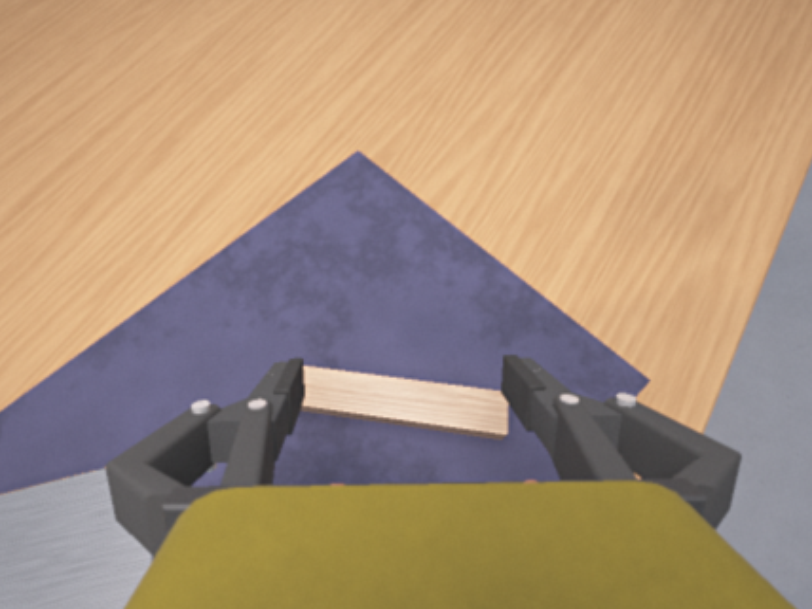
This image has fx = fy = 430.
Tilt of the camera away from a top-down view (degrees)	26
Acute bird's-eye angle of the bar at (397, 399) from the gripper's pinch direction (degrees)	10
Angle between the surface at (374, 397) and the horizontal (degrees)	0
